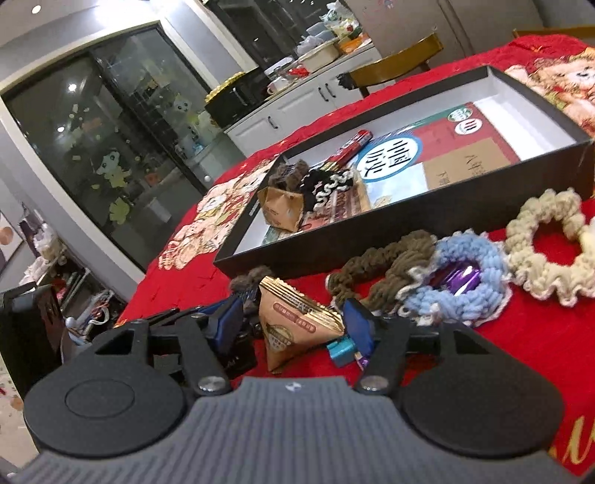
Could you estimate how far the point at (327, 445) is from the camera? about 3.8 cm
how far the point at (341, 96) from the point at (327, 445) about 186.9 cm
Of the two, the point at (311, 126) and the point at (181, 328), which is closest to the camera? the point at (181, 328)
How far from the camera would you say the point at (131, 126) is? about 159.8 cm
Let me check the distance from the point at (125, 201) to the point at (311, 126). about 143.7 cm
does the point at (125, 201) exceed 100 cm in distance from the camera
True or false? true
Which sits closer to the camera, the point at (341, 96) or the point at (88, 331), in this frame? the point at (88, 331)
